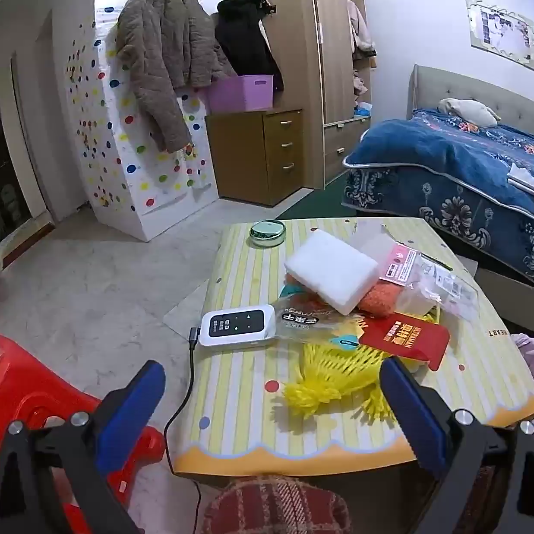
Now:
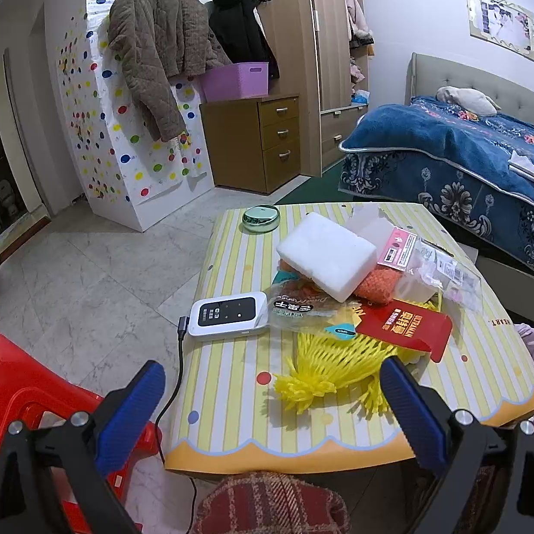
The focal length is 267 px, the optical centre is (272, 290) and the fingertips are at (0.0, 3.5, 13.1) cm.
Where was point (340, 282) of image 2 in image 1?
[344, 296]
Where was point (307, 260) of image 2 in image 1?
[313, 275]
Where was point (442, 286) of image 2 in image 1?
[440, 299]
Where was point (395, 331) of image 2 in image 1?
[396, 342]
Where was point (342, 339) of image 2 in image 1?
[346, 350]
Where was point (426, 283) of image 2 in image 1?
[425, 297]
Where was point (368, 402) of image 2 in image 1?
[370, 408]
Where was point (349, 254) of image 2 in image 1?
[352, 269]
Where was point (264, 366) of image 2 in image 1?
[272, 374]
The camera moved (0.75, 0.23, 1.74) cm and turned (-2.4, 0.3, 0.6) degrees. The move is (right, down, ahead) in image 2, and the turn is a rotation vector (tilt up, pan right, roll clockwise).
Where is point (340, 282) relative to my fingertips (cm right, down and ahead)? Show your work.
Same point in image 1: (344, 296)
Lens distortion: small
Without the rotation = (344, 296) rotated by (2.4, -0.3, -0.6) degrees = (343, 284)
Disparity in x = 343 - 340 = 3 px, too small to triangulate
Depth by eye ≈ 26.1 cm
Right of the camera ≈ 6.8 cm
Down from the camera ≈ -0.8 cm
Offset = (right, down, depth) - fingertips = (6.8, -0.8, 26.1) - (0.0, 3.5, 13.1) = (6.8, -4.3, 13.0) cm
If I closed now, would that point be between the fingertips? no
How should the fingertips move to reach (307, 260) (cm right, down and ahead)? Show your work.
Same point in image 1: (313, 275)
Lens distortion: small
Without the rotation = (313, 275) rotated by (2.4, -0.3, -0.6) degrees = (311, 263)
Disparity in x = 311 - 307 = 4 px, too small to triangulate
Depth by eye ≈ 28.8 cm
Right of the camera = (x - centre x) * depth / focal length = (307 - 272) * 28.8 / 267 = 3.8 cm
Down from the camera = (y - centre y) * depth / focal length = (260 - 290) * 28.8 / 267 = -3.2 cm
Offset = (right, down, depth) - fingertips = (3.8, -3.2, 28.8) - (0.0, 3.5, 13.1) = (3.8, -6.7, 15.7) cm
If I closed now, would that point be between the fingertips? no
